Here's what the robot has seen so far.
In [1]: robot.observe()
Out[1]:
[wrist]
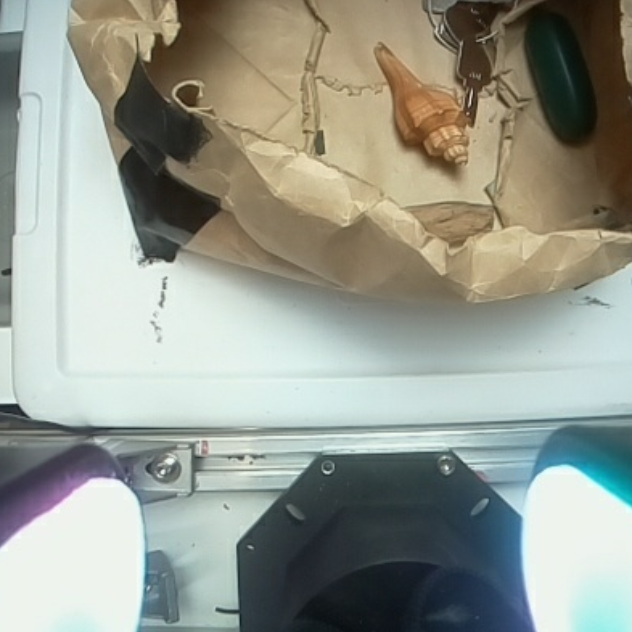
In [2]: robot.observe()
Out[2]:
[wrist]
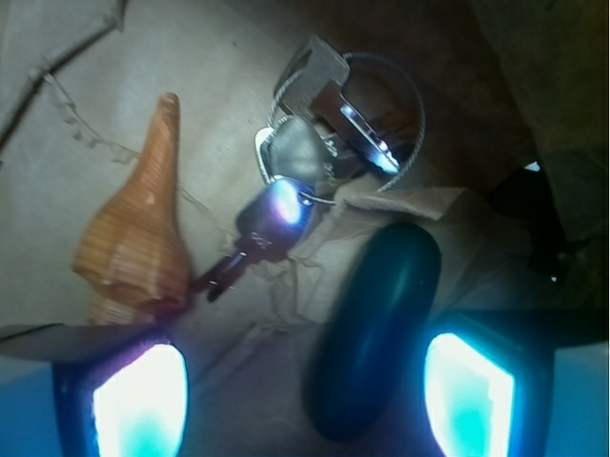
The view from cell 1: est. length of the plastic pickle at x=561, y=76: 79 mm
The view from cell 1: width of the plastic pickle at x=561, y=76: 29 mm
